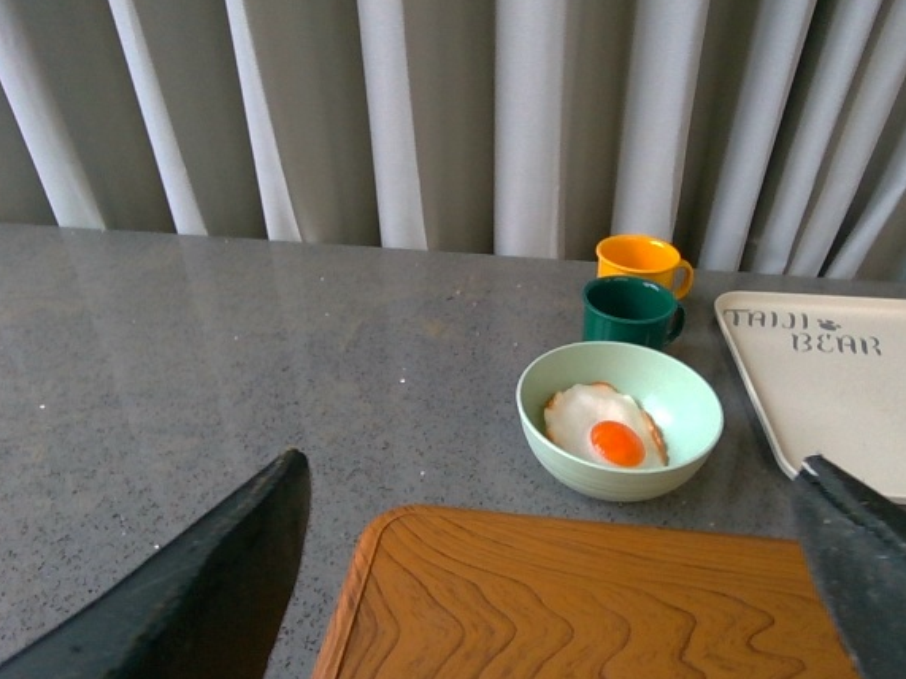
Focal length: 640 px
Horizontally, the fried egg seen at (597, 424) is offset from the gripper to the right.
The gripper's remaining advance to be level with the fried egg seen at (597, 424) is 0.26 m.
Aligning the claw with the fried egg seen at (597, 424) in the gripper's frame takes 0.06 m to the right and 0.19 m down.
